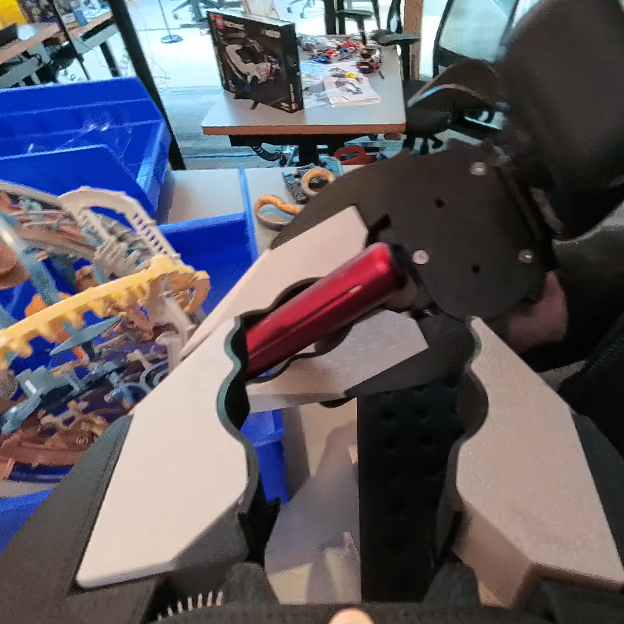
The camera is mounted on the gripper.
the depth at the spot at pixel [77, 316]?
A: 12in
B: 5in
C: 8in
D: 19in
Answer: C
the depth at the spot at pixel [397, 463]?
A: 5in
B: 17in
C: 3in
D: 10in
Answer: D
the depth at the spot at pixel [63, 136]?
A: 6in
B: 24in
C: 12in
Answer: B
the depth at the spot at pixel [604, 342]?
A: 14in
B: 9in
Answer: B
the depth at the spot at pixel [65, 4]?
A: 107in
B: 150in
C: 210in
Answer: A
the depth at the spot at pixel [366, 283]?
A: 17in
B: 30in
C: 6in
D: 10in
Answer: C
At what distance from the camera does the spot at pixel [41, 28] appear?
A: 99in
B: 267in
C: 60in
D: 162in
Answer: A
